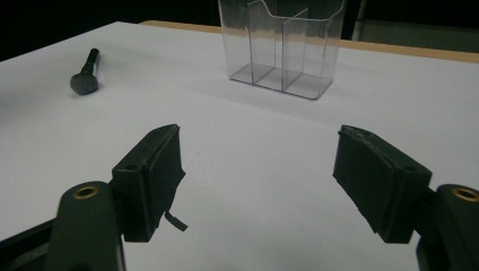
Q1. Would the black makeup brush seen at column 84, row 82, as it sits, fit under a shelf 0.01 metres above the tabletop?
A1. no

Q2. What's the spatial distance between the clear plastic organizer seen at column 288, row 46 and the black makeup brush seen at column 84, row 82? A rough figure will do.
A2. 0.27 metres

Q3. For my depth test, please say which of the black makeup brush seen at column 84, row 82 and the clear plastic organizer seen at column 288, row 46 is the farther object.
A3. the black makeup brush

